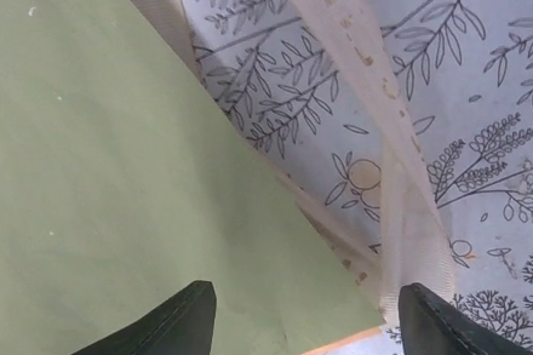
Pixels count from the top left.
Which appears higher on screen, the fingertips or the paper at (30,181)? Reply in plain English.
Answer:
The paper at (30,181) is higher in the picture.
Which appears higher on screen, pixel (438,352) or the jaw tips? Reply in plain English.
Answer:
In the picture, the jaw tips appear higher than pixel (438,352).
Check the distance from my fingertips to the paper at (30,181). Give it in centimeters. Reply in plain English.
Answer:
Straight-line range from the fingertips to the paper at (30,181): 11.9 cm.
